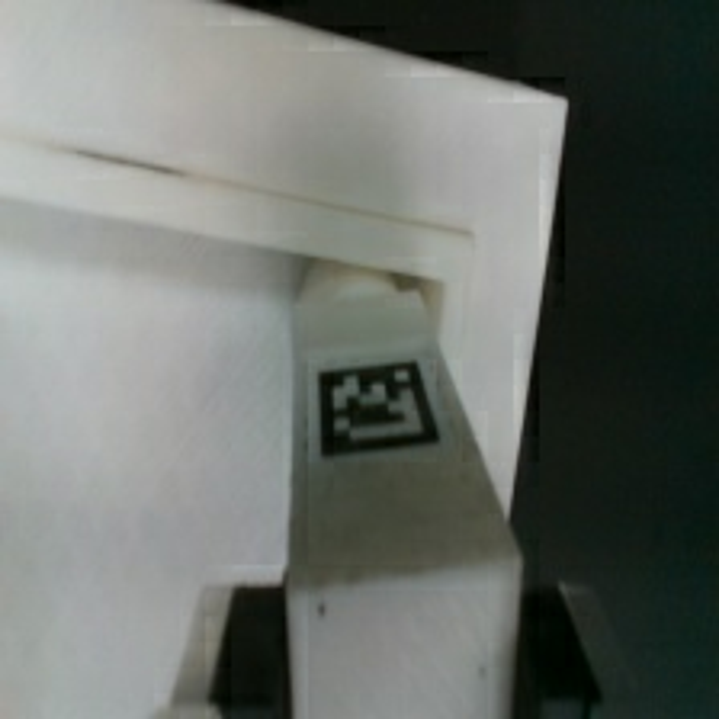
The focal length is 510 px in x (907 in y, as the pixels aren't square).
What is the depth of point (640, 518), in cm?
19.1
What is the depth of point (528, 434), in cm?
17.6
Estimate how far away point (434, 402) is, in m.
0.09
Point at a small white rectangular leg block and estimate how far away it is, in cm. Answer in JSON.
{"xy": [406, 569], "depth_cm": 6.8}
